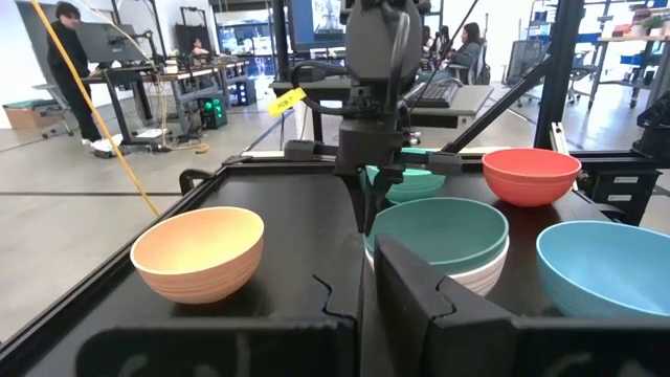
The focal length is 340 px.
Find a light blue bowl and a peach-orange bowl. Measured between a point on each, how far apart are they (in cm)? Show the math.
Light blue bowl: at (603, 260), depth ≈ 37.7 cm
Peach-orange bowl: at (196, 254), depth ≈ 45.5 cm
Offset in the image plane ≈ 49.0 cm
Depth offset = 45.5 - 37.7 = 7.8 cm
Total distance = √(offset in the image plane² + depth offset²) = √(49.0² + 7.8²) = 49.6 cm
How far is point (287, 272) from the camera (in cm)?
45.5
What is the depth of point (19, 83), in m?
4.79
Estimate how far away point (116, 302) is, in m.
0.42
